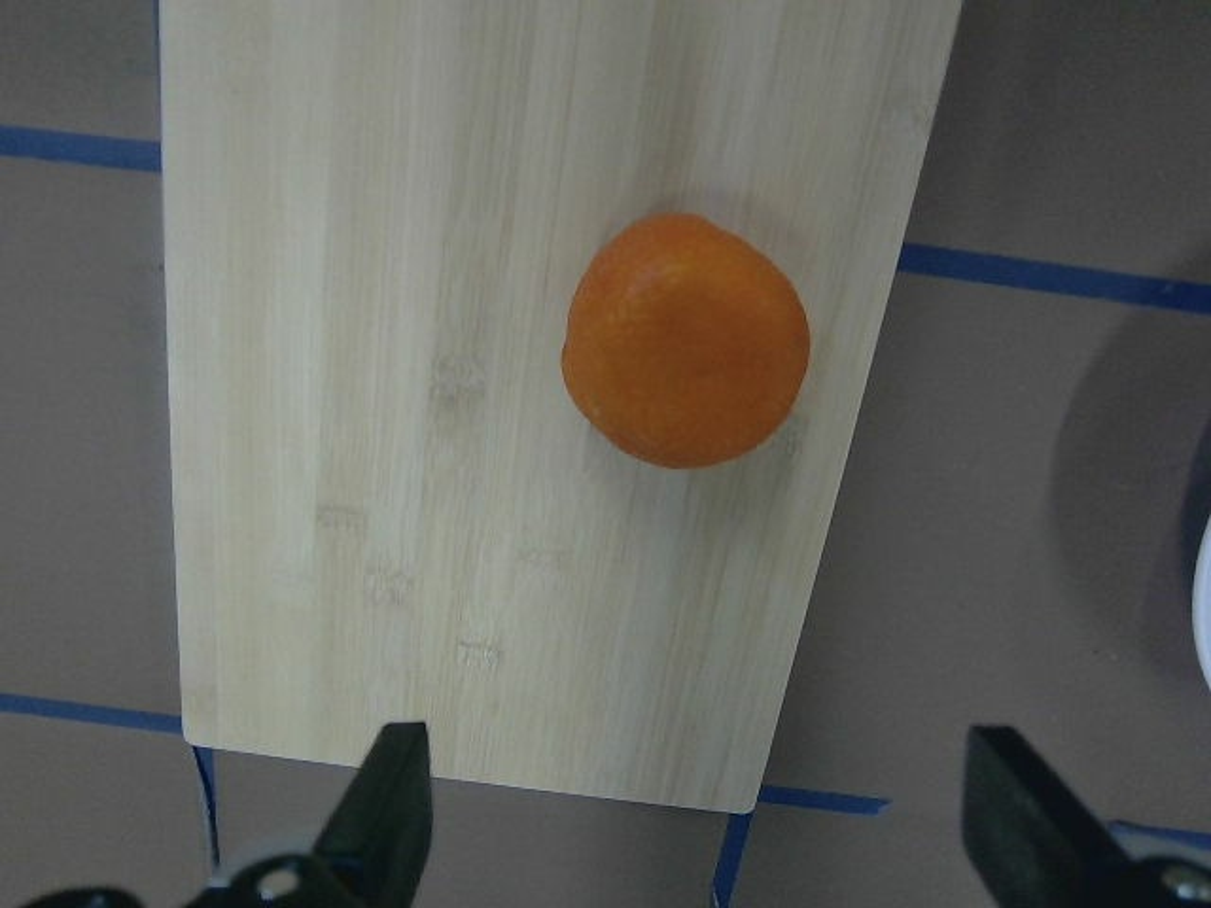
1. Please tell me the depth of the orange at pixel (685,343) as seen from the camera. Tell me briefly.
Depth: 23.6 cm.
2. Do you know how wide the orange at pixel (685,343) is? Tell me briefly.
Approximately 6.9 cm.
